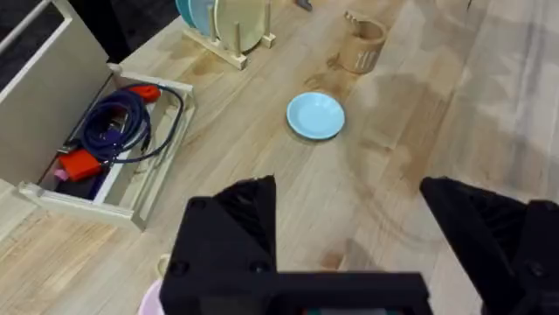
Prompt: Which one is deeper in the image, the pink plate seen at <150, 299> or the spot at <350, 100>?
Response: The spot at <350, 100>

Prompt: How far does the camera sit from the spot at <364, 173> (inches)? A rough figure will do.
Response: 16 in

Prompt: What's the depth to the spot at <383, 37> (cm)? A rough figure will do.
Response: 46 cm

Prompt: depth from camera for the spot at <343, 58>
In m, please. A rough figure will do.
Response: 0.49 m

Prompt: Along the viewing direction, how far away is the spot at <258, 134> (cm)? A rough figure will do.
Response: 42 cm

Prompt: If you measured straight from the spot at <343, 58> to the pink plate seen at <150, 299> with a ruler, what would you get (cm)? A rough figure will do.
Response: 41 cm

